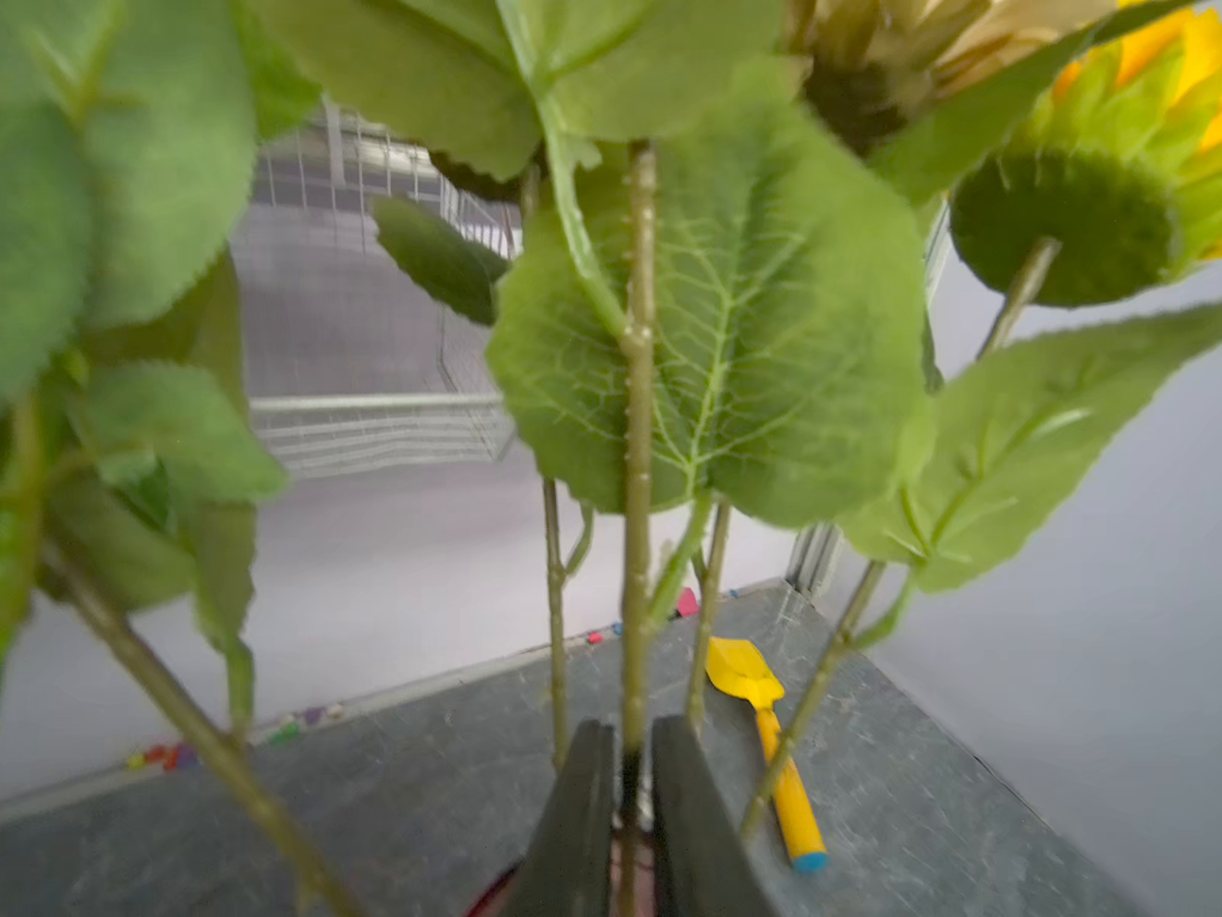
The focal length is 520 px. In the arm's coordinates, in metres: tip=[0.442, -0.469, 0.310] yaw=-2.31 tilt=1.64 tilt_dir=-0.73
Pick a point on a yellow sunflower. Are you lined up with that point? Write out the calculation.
Yellow sunflower: pixel (1175, 141)
Spot straight below the gripper: (623, 742)
Offset right in the image ≈ 0.111 m
Offset up in the image ≈ 0.063 m
Image right, in the arm's axes = (cos(yaw), sin(yaw)) = (cos(-2.31), sin(-2.31)) = (-0.674, -0.739)
Image up, in the arm's axes = (-sin(yaw), cos(yaw)) = (0.739, -0.674)
Move = offset right × image right + offset up × image up = 0.111 × (-0.674, -0.739) + 0.063 × (0.739, -0.674) = (-0.028, -0.124) m
New position = tip + move = (0.442, -0.469) + (-0.028, -0.124) = (0.414, -0.593) m
Distance to move = √((-0.028)² + (-0.124)²) = 0.127 m
Lined up (within 0.02 m)? 0.127 ≥ 0.02, so no
